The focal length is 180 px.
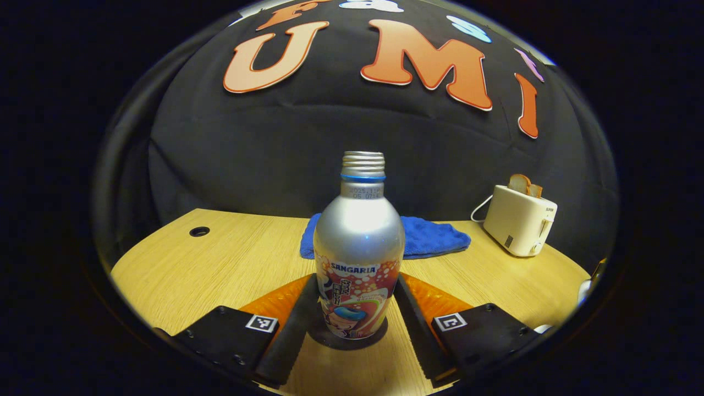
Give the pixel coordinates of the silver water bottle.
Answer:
[357, 242]

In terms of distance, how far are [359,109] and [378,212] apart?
337 mm

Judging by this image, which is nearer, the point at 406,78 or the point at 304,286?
the point at 304,286

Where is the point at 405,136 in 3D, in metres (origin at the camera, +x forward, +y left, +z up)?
(0.370, -0.124, 0.173)

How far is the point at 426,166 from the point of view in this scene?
406 mm

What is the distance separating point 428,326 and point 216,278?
10.87 inches

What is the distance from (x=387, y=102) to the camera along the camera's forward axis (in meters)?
0.33

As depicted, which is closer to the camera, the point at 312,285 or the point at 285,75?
the point at 312,285

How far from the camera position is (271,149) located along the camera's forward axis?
359 millimetres

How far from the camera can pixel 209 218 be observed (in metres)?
0.36

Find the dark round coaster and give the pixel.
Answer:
[379, 336]

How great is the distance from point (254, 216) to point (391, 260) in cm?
42.2

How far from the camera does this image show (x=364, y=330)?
0.382 feet

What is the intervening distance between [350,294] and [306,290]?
0.109 ft

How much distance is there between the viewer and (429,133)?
14.44 inches

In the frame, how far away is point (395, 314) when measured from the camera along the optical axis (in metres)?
0.17

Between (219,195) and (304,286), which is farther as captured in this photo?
(219,195)

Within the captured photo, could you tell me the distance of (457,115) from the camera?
13.62 inches

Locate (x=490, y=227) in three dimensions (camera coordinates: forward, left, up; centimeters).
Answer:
(37.7, -39.0, -8.2)
